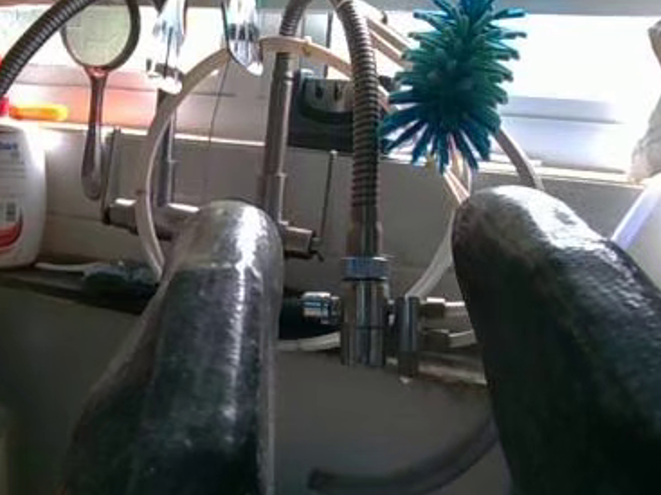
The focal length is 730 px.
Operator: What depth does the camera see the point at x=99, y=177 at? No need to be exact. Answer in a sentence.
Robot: Along the camera's viewing axis, the point at x=99, y=177 is 0.62 m out.
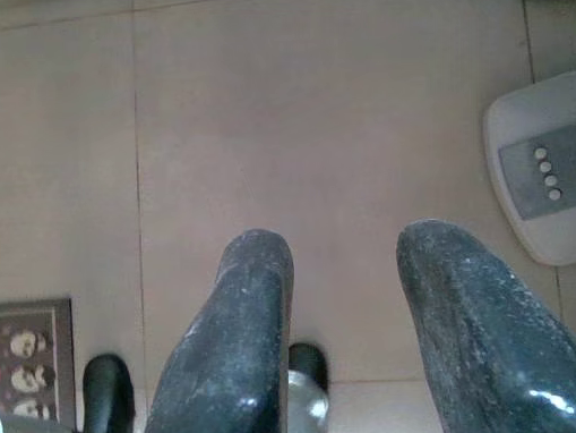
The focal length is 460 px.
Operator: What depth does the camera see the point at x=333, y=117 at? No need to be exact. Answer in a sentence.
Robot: Along the camera's viewing axis, the point at x=333, y=117 is 0.66 m out.
